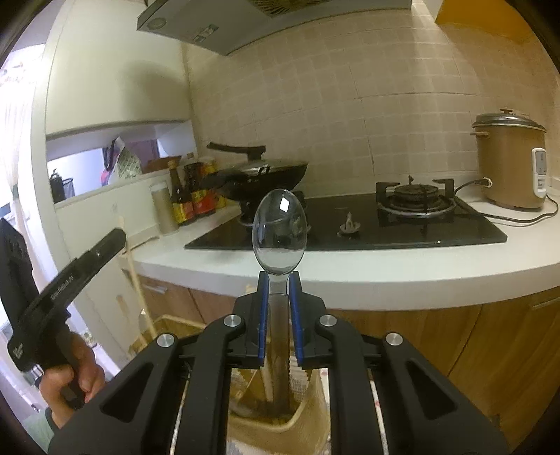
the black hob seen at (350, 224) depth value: 38.3 centimeters.
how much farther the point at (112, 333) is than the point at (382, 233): 18.2 centimeters.
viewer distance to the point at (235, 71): 79.0 centimeters.
